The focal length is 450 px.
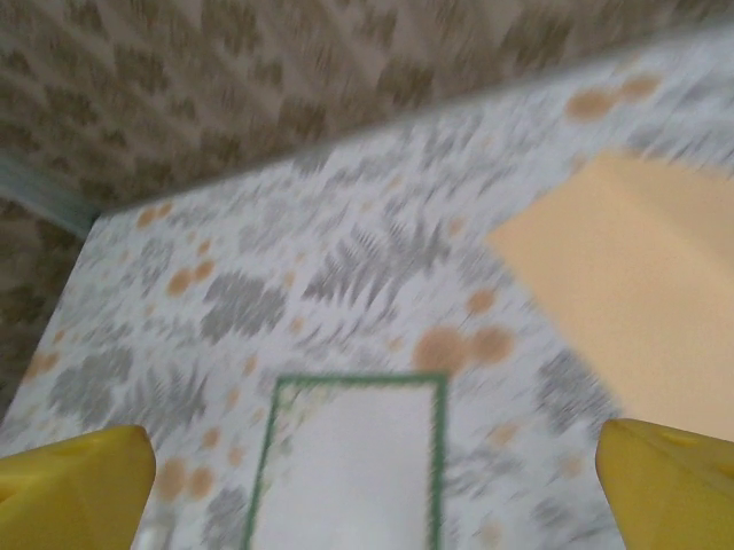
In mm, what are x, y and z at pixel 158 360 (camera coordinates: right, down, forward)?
(-247, 100, 520)

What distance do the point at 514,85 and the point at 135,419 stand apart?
0.551 metres

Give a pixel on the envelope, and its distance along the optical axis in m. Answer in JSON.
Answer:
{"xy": [630, 285], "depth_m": 0.319}

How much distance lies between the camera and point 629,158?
36.4cm

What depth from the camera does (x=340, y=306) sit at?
43.3 cm

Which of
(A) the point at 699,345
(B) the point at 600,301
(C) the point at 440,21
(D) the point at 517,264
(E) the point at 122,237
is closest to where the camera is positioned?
(A) the point at 699,345

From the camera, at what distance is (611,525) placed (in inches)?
10.33

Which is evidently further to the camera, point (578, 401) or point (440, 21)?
point (440, 21)

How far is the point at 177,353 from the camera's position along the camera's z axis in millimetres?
510

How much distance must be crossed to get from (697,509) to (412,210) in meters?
0.392

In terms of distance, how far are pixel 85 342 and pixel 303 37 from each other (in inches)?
19.29

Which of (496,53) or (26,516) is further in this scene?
(496,53)

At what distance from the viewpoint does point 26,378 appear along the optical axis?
63.4 cm

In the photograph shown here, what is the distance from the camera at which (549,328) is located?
1.088 ft

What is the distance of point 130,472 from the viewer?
3.40 inches

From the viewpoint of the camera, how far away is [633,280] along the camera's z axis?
12.57 inches

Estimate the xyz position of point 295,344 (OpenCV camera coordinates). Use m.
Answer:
(-0.073, 0.068, 0.436)

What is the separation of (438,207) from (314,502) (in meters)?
0.280
